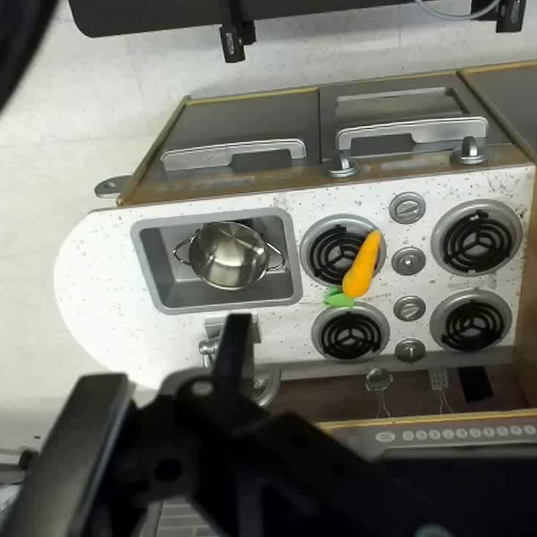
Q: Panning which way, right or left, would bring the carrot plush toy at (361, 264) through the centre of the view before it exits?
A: right
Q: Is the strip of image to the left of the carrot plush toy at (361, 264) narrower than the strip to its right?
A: no
